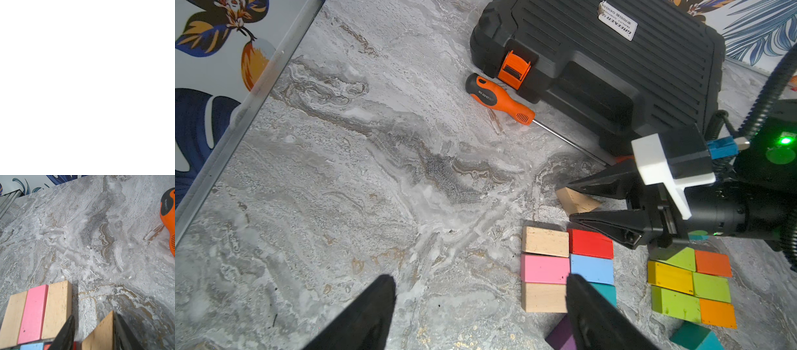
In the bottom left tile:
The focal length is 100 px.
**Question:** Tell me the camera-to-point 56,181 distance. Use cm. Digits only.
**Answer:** 41.0

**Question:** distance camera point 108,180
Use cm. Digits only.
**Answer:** 27.6

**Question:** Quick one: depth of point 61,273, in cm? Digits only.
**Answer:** 16.6

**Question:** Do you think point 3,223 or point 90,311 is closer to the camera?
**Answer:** point 90,311

